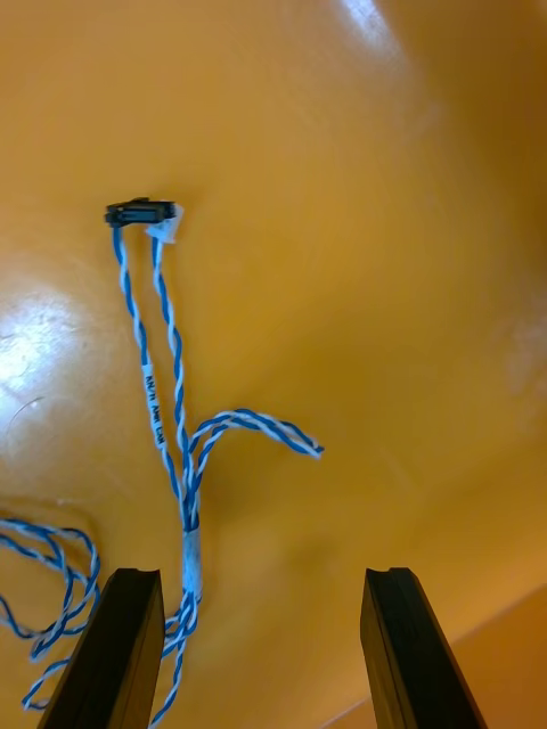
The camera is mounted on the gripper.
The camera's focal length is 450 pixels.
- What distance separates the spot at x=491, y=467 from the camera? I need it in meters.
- Approx. 0.127 metres.
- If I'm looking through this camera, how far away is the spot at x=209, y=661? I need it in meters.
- Approx. 0.147 metres.
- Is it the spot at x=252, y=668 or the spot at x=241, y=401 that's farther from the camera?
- The spot at x=252, y=668.
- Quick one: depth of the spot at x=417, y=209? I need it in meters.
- Approx. 0.105 metres.
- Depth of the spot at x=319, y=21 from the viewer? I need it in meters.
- Approx. 0.093 metres.
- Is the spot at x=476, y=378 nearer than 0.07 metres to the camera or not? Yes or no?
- No.
